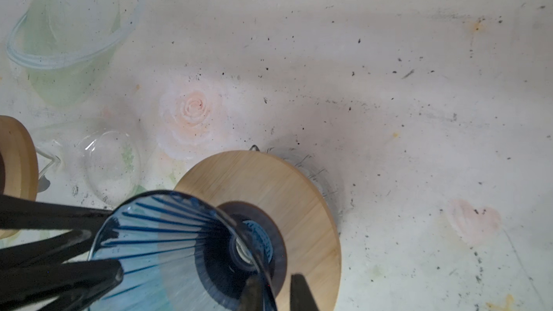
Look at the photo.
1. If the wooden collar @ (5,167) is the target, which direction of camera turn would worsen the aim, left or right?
right
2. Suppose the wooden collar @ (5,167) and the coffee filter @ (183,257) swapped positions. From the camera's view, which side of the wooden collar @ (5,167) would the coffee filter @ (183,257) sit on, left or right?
left
